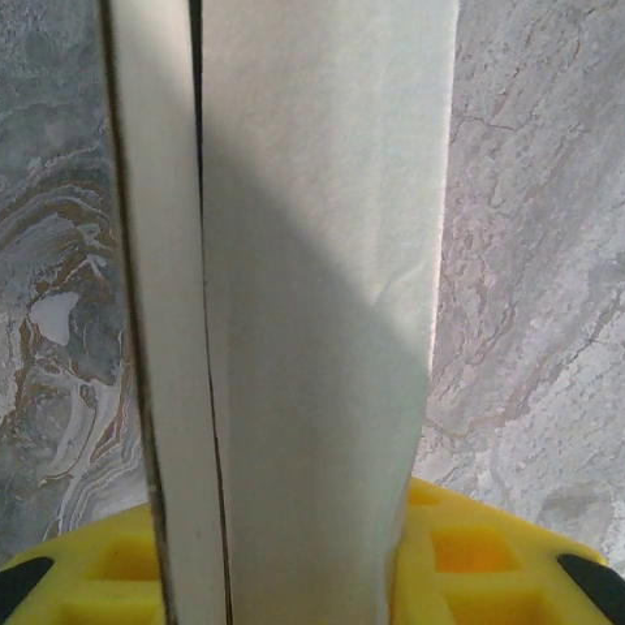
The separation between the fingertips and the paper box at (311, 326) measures 48 mm.
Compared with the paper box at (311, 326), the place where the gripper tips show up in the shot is lower.
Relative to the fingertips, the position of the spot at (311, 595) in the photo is lower.
